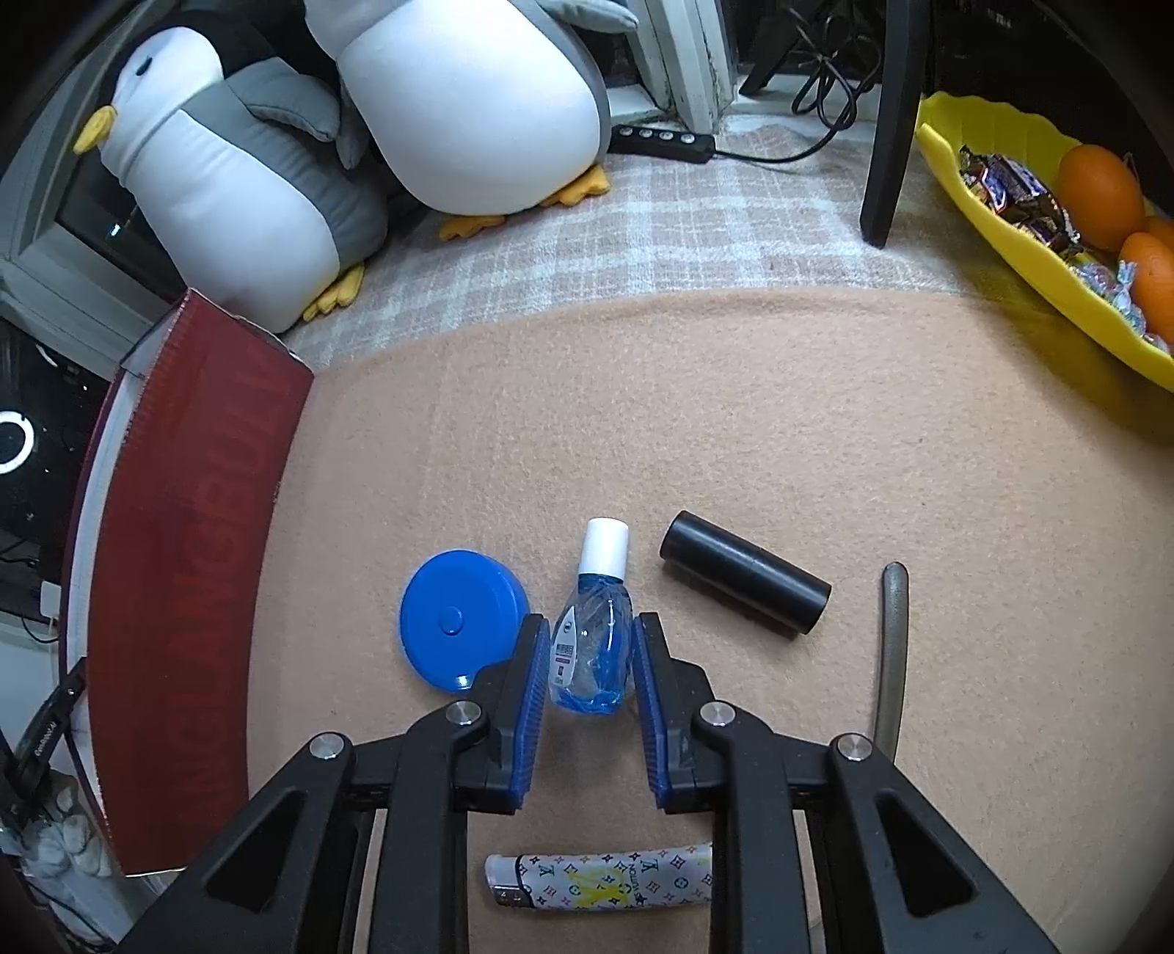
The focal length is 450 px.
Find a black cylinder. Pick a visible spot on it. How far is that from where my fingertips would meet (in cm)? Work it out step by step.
Where the fingertips would meet: at (593, 633), depth ≈ 12.9 cm
Black cylinder: at (695, 544), depth ≈ 12.9 cm
Forward = object depth - fingertip depth = 12.9 - 12.9 = 0.0 cm
Right of the fingertips ≈ 3.0 cm
Down from the fingertips ≈ -2.6 cm
Total distance = sqrt(forward^2 + right^2 + down^2) = sqrt(0.0^2 + 3.0^2 + (-2.6)^2) = 4.0 cm
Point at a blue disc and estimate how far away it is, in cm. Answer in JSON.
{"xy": [462, 607], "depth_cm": 14.6}
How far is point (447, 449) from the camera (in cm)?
18.3
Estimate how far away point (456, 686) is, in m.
0.141
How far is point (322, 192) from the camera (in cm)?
18.8
